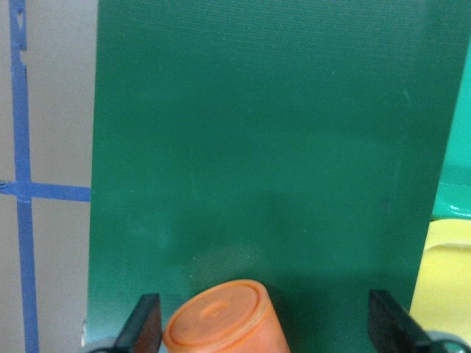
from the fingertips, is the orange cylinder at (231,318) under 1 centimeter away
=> No
